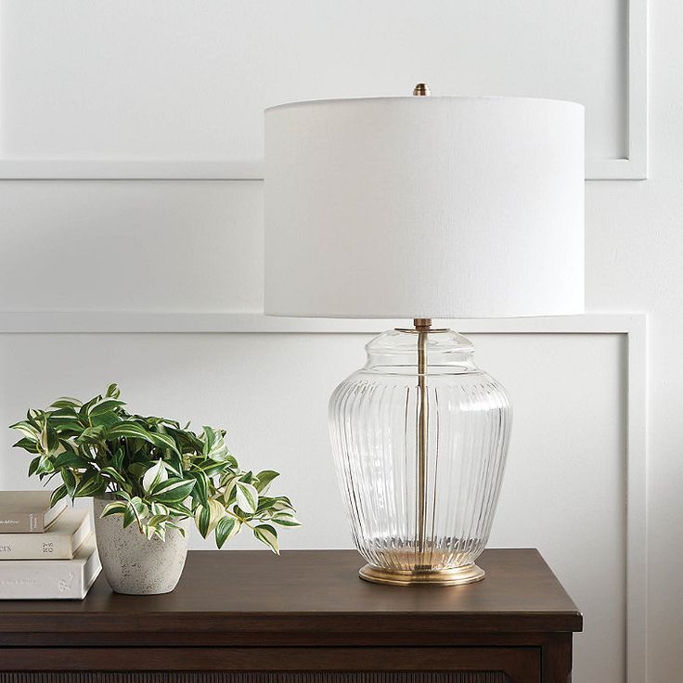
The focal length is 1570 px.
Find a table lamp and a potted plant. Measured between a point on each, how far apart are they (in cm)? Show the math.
Table lamp: at (420, 265), depth ≈ 199.1 cm
Potted plant: at (148, 484), depth ≈ 202.7 cm
Offset in the image plane ≈ 45.0 cm
Depth offset = 202.7 - 199.1 = 3.6 cm
Straight-line distance = sqrt(offset in the image plane^2 + depth offset^2) = sqrt(45.0^2 + 3.6^2) = 45.1 cm
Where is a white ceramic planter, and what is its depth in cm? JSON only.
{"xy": [138, 555], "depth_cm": 206.0}
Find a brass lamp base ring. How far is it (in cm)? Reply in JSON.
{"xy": [422, 575], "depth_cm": 212.6}
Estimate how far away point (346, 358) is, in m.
2.477
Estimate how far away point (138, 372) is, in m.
2.482
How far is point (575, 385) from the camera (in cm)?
247.4
